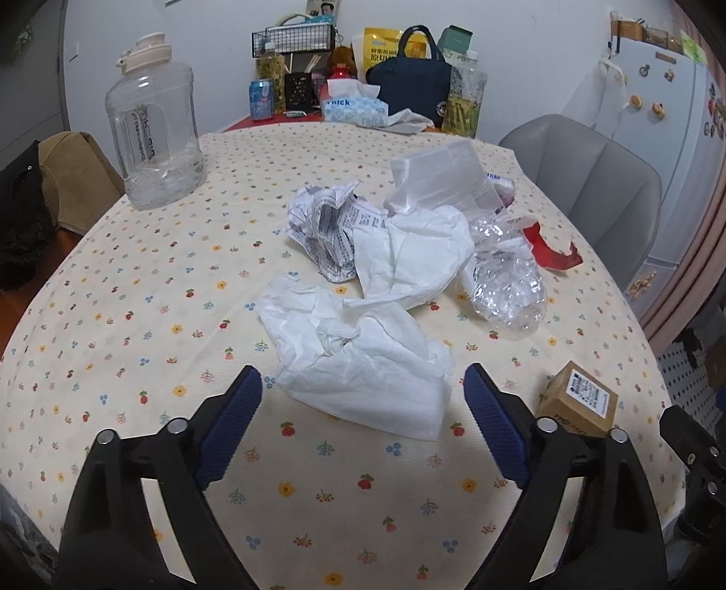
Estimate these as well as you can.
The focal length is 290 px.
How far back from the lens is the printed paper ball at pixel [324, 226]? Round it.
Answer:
19 centimetres
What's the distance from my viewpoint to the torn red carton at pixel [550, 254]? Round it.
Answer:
25 centimetres
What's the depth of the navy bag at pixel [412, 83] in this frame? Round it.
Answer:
55 centimetres
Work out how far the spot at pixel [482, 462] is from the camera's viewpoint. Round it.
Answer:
12 centimetres
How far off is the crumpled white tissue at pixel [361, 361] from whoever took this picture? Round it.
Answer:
14 centimetres
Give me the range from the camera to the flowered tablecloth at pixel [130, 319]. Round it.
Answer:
16 centimetres
